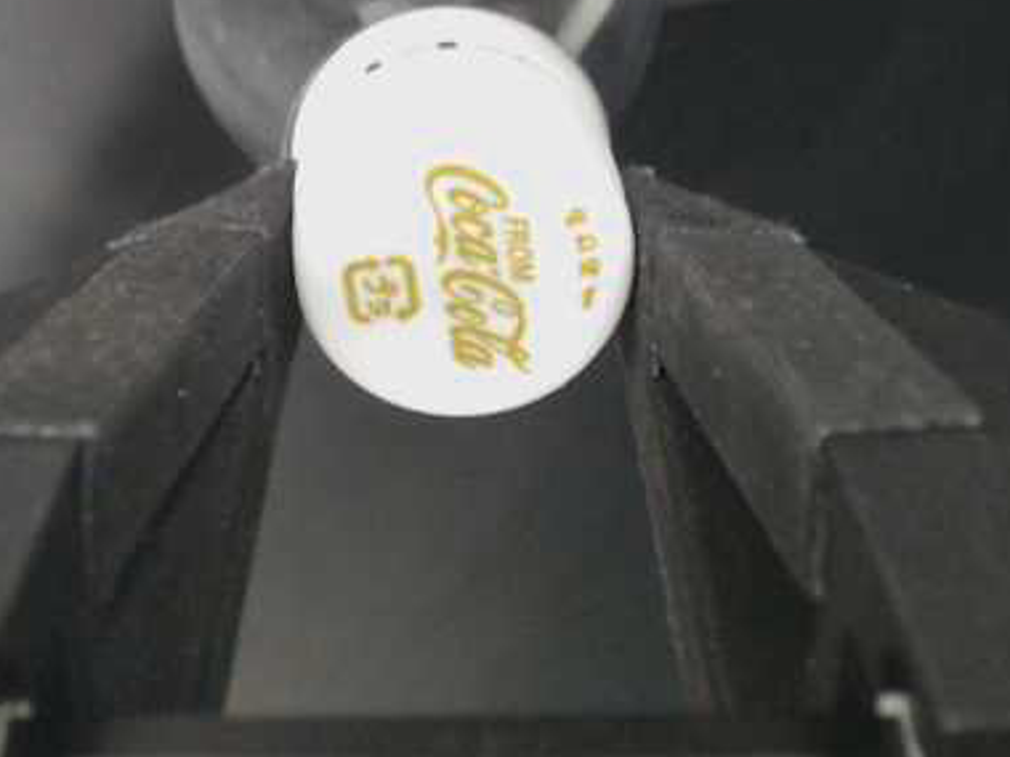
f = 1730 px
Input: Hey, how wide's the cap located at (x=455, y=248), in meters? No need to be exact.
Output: 0.03
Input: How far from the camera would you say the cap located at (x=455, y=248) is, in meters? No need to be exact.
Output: 0.14
